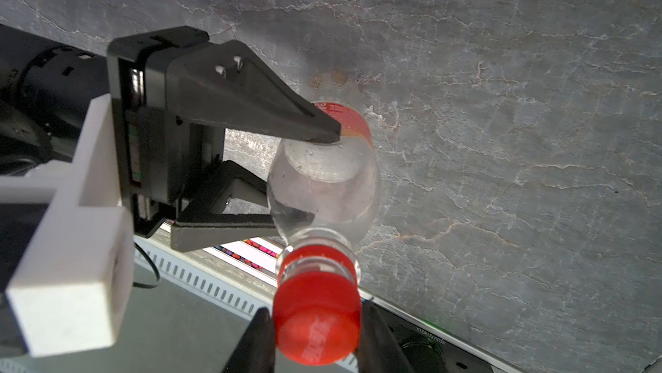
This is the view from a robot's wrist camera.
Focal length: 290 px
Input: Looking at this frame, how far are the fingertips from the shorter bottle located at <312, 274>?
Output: About 0.6 in from the shorter bottle located at <312, 274>.
